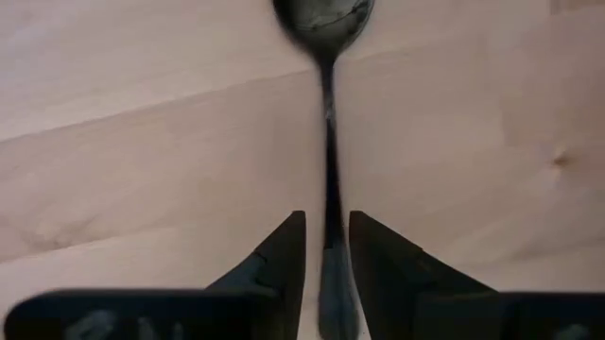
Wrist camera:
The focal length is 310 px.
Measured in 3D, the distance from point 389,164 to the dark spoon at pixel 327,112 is 36 mm.
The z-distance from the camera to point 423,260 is 69 mm.
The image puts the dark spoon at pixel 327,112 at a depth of 134 mm.
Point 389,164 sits 134 mm from the camera.
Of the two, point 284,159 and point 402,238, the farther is point 284,159.
